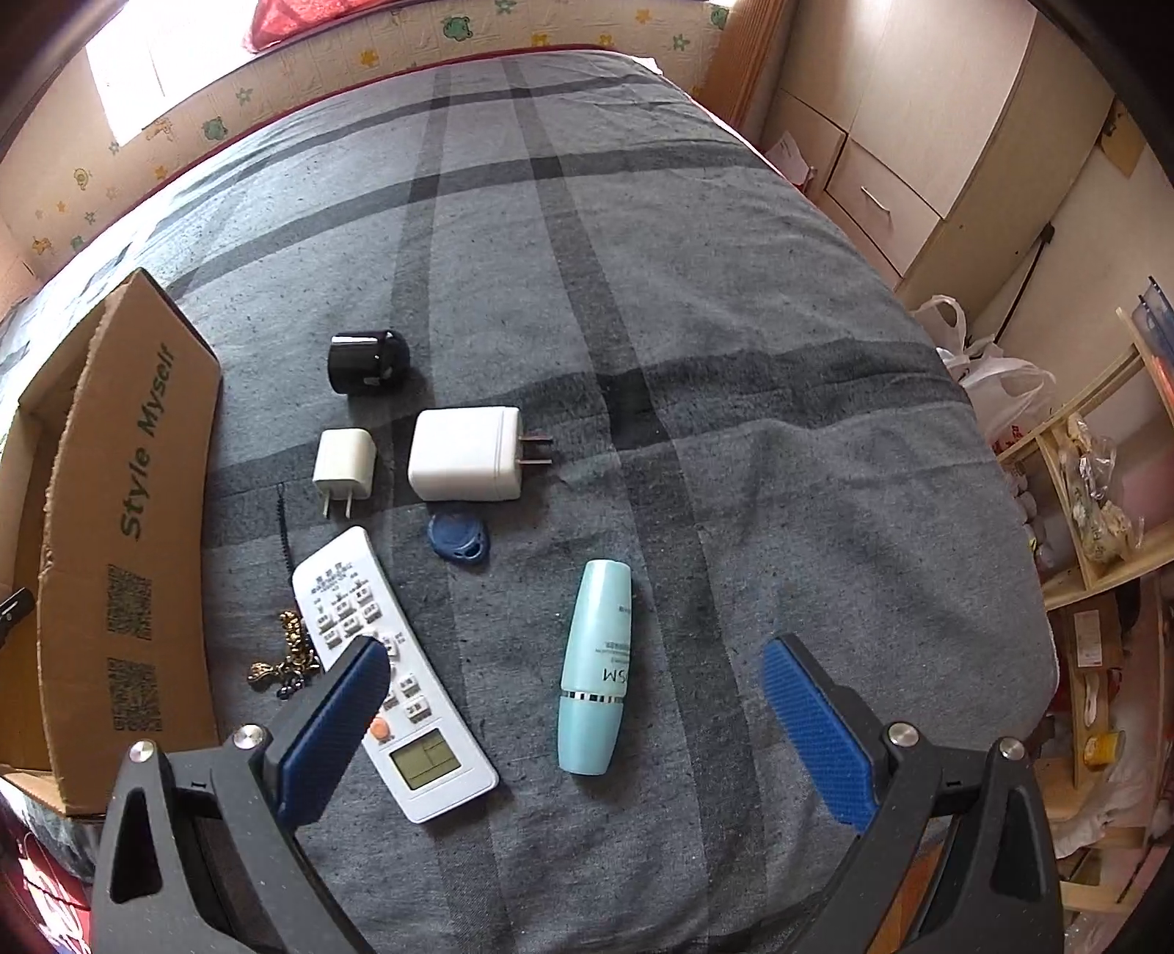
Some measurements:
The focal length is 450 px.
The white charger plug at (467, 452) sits 19.7 cm from the camera.
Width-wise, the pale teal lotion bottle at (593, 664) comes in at 2.5 cm.
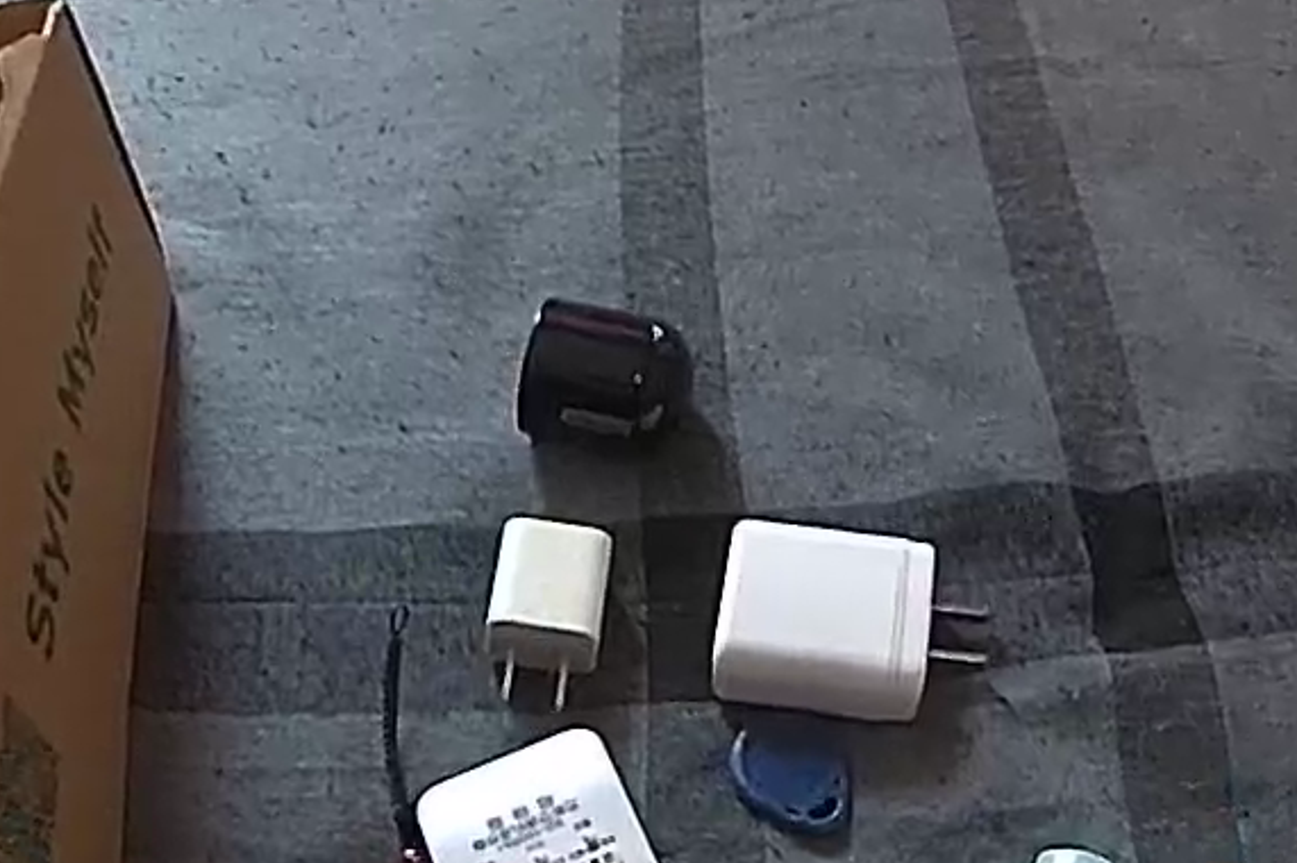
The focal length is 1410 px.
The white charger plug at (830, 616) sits 32.8 cm from the camera.
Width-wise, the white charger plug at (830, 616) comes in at 4.4 cm.
